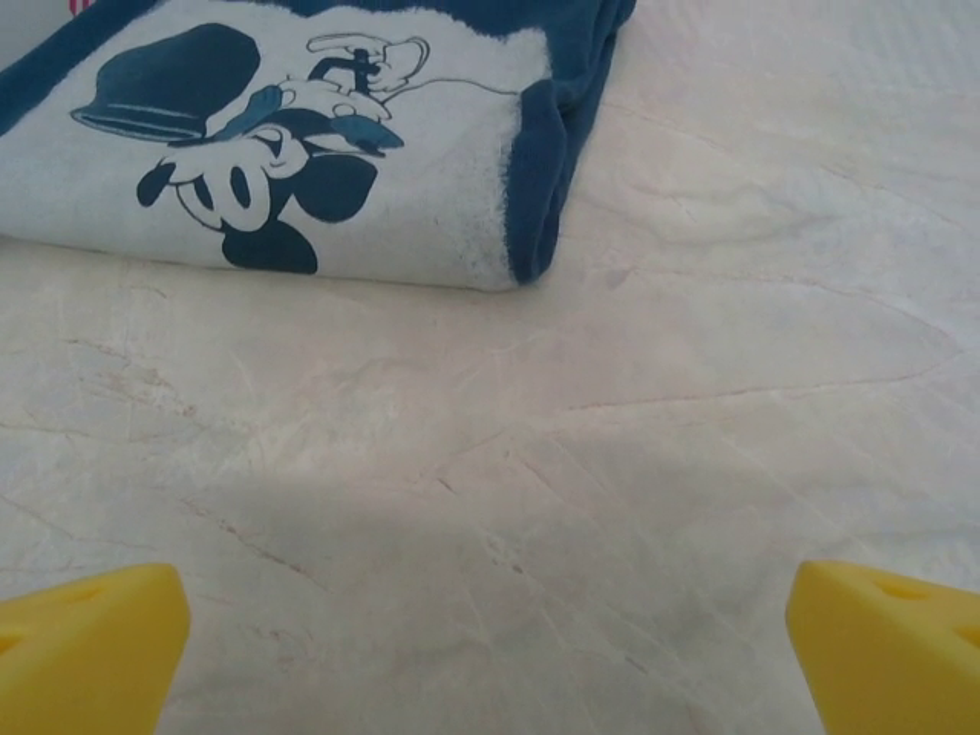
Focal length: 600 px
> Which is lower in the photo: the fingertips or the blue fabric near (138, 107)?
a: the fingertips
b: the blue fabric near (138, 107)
a: the fingertips
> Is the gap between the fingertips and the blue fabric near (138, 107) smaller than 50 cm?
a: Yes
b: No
a: Yes
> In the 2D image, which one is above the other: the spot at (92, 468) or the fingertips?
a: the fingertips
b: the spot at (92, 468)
b: the spot at (92, 468)
